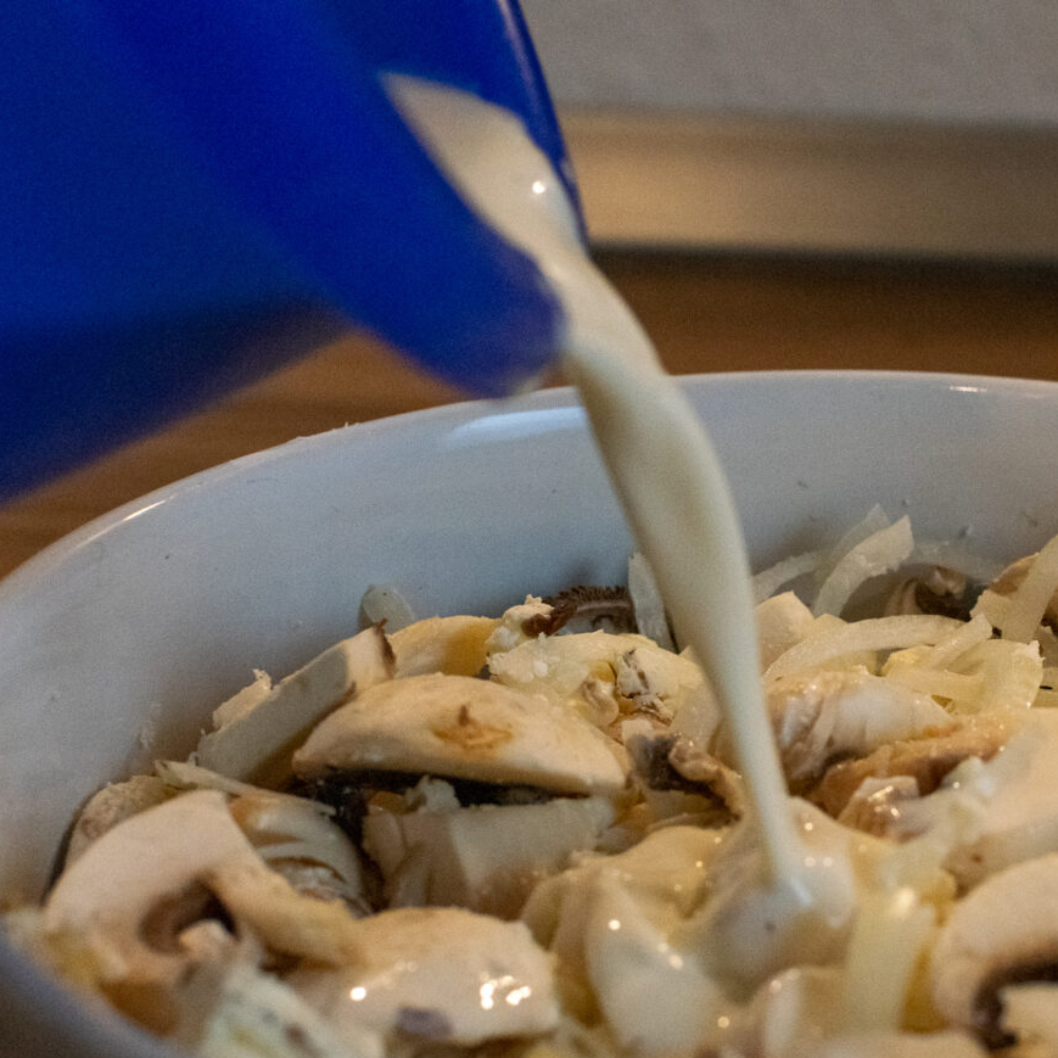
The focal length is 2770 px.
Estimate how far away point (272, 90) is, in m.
0.26
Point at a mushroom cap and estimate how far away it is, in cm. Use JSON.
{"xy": [466, 735], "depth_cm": 31.7}
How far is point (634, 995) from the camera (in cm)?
27.9
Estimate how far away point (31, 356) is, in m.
0.29
